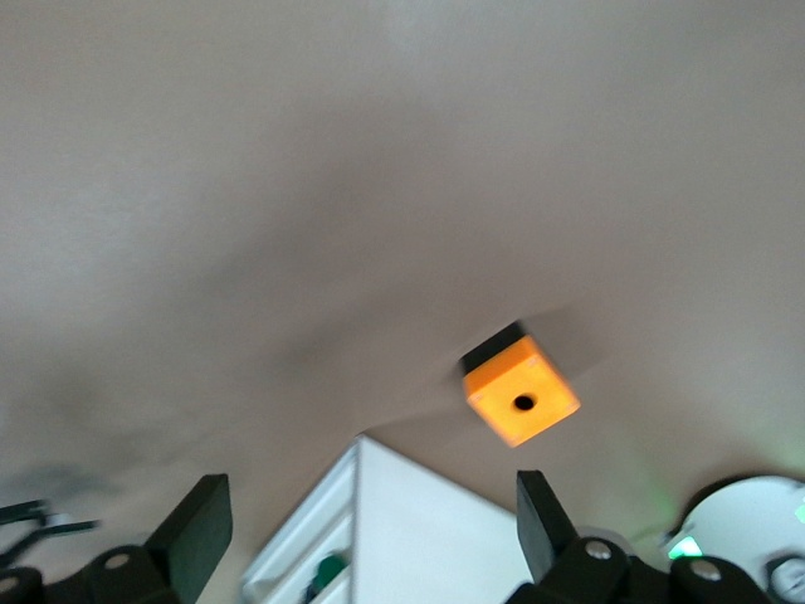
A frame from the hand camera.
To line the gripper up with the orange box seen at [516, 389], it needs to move 11.2 cm to the right.
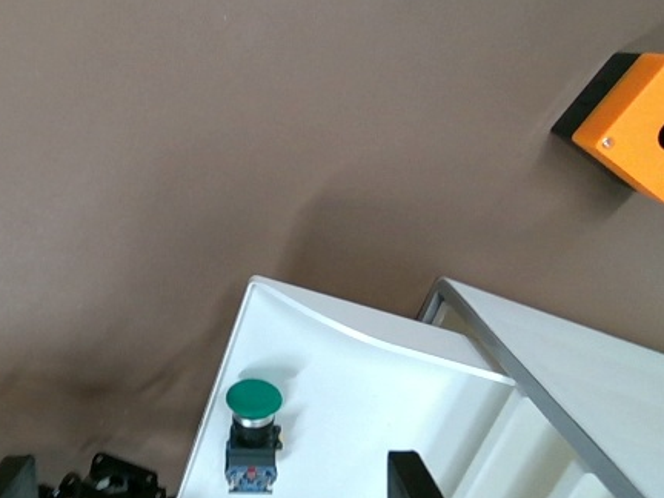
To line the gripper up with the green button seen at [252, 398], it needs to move 1.4 cm to the right.
